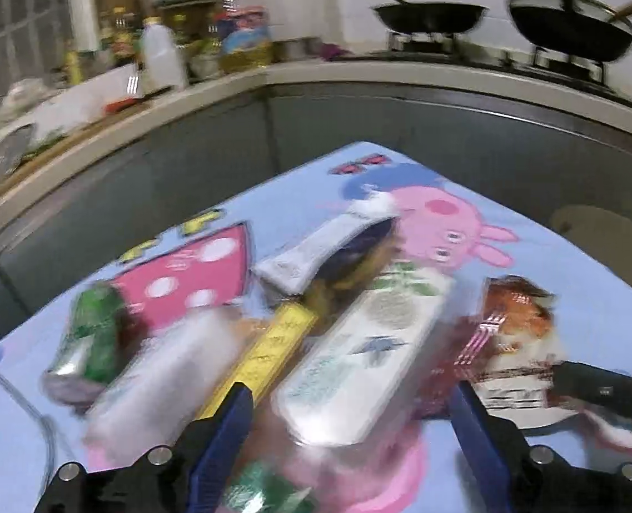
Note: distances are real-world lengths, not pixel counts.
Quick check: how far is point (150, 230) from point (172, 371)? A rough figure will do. about 64cm
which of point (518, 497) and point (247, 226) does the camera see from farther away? point (247, 226)
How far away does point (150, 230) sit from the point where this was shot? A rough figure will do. about 70cm
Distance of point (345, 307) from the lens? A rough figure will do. about 19cm
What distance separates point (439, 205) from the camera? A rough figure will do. about 36cm
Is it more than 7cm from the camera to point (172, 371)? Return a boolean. true
